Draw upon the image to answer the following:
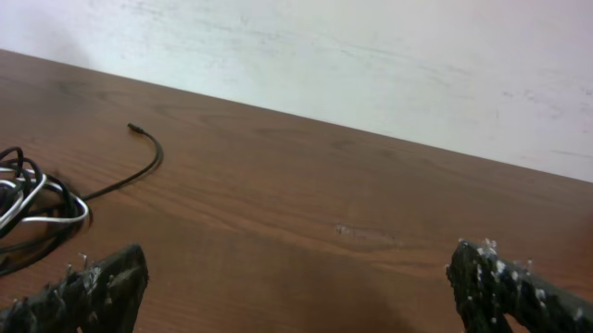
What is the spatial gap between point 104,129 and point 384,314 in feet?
1.486

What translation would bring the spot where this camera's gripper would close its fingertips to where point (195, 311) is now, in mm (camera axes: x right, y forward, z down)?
(-80, 149, 85)

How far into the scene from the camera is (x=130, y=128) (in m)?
0.468

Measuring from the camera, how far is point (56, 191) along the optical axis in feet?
1.037

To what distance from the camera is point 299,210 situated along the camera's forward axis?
0.371 metres

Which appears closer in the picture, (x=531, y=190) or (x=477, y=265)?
(x=477, y=265)

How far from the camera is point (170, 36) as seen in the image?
58.0 centimetres

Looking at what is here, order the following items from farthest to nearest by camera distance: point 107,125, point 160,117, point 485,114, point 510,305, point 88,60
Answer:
1. point 88,60
2. point 485,114
3. point 160,117
4. point 107,125
5. point 510,305

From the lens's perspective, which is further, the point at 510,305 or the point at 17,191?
the point at 17,191

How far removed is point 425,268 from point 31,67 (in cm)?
79.5

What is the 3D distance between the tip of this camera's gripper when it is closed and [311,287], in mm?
204

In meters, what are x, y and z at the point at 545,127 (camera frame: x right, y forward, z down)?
(0.467, 0.552, -0.070)

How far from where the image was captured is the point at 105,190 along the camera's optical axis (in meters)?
0.342

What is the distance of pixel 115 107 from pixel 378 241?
47.8cm

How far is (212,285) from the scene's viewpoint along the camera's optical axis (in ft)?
0.875

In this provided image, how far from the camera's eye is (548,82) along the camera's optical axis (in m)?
0.516

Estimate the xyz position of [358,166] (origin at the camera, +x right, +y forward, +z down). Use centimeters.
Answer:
(10.4, 48.5, 0.3)

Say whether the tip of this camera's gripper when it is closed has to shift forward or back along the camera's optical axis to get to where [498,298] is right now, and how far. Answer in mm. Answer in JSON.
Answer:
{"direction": "back", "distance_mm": 21}

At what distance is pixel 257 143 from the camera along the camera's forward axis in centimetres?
49.3

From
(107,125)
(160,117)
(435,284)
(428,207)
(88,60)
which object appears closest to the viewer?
(435,284)

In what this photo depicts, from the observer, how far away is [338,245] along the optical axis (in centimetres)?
33.2

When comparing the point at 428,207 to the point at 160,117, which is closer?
the point at 428,207

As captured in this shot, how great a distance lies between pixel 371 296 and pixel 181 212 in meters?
0.218

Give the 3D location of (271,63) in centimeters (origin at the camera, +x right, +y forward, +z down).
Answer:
(-4.1, 57.5, -19.5)

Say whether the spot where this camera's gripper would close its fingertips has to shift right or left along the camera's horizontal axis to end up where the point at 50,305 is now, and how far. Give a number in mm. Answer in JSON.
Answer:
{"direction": "left", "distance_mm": 50}

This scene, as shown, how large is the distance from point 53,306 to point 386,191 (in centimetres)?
41.8

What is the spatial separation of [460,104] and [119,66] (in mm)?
688
